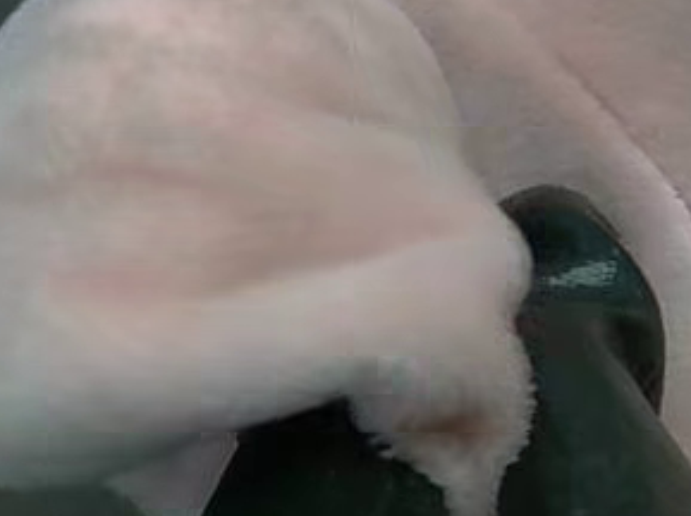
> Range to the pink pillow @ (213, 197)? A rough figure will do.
Close to 6 cm.
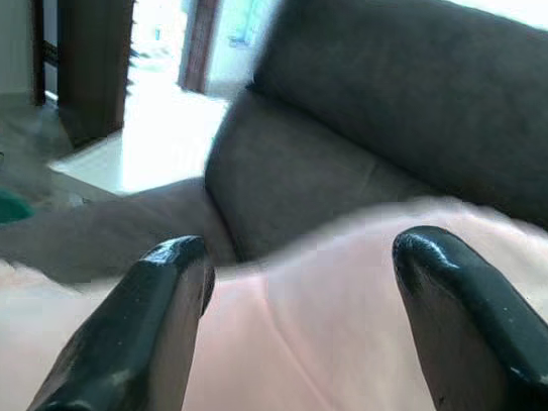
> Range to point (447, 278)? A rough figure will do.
Close to 7 cm.
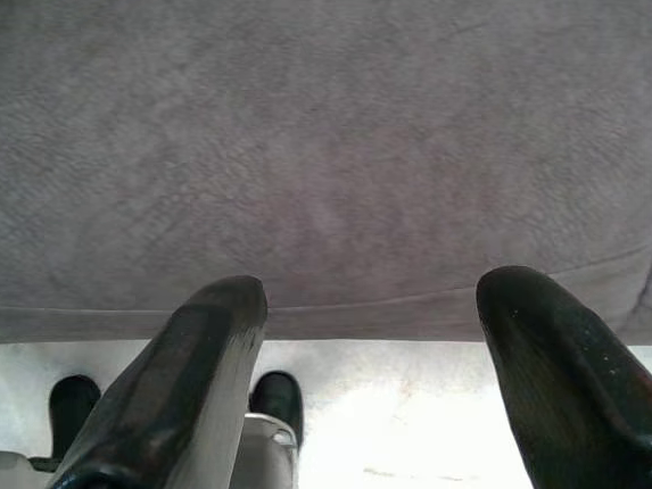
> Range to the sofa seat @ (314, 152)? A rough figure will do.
Close to 22 cm.
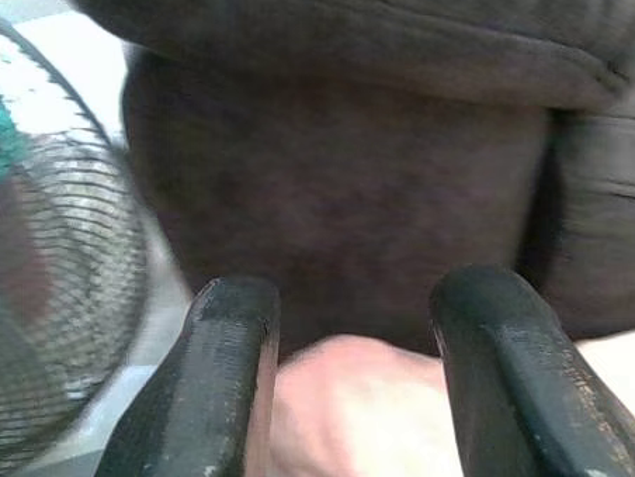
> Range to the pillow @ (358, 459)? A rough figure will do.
Close to 29 cm.
